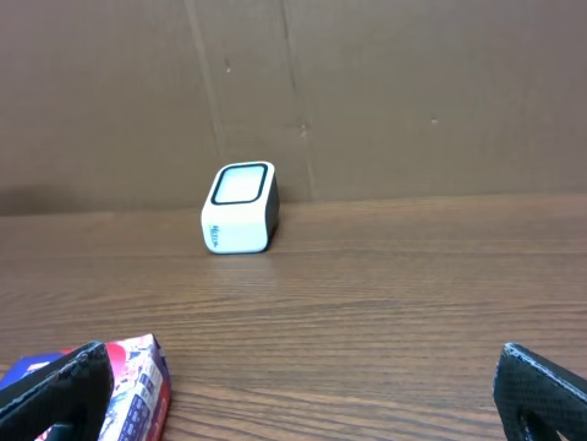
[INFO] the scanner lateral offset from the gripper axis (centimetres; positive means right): -8.2
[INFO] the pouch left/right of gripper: left
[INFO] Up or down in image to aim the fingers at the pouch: down
